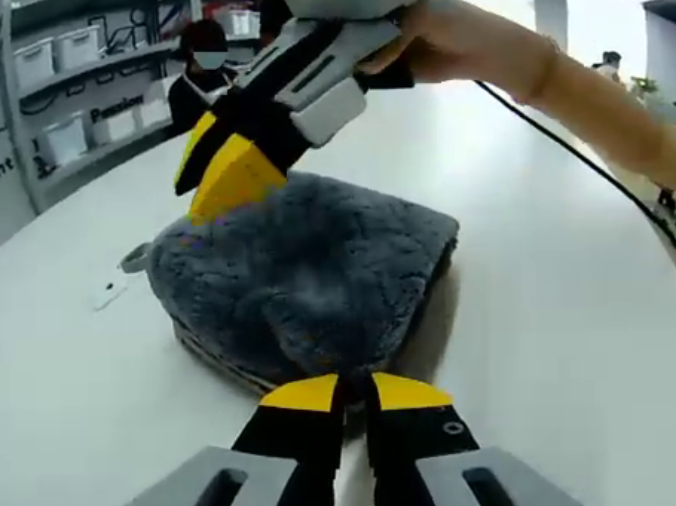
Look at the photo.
Pick the nearer of the point at (560, 342) and the point at (259, 313).

the point at (259, 313)

Estimate the distance from the camera to the grey plush towel at (318, 260). Answer in inches.

7.1 in

Please tell me the depth of the point at (519, 42) as seen from the camera. Answer in inches.

5.4 in

Quick one: depth of the white table at (569, 327) in inches?

7.2 in

From the camera's point of view, is the point at (559, 91) more than 10 in away? (Y/N)

N

how about the point at (109, 254), is it farther than 20 in from the camera
(Y/N)

N

please estimate depth for the point at (173, 163)
Answer in inches.

24.9 in

Along the viewing direction, how far away is the point at (363, 255) in inches?

7.1 in

